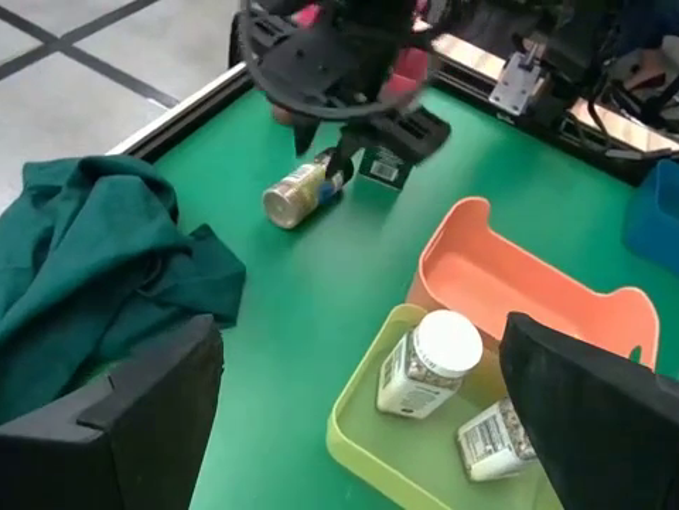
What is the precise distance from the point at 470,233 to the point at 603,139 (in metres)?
0.380

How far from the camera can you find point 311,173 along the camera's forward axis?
47.5cm

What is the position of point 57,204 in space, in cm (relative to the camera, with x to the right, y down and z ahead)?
(-24.2, -4.3, 37.9)

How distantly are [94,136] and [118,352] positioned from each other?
1.598 metres

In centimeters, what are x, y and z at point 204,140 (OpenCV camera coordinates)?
(-16.1, -13.5, 53.9)

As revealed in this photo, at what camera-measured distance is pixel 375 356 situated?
0.401 metres

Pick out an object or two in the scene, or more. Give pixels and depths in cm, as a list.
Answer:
- spice jar (296,194): 45.3 cm

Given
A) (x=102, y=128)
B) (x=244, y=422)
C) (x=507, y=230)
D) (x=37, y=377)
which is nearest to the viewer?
(x=37, y=377)

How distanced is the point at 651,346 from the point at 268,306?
1.104ft

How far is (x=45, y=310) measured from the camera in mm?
312

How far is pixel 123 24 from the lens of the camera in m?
2.135

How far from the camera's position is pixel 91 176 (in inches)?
15.38

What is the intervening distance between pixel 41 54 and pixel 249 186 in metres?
1.954

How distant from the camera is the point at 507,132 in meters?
0.698

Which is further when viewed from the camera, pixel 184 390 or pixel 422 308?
pixel 422 308

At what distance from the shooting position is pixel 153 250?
1.195ft

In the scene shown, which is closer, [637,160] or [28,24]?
[637,160]

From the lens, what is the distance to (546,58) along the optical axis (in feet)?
2.080
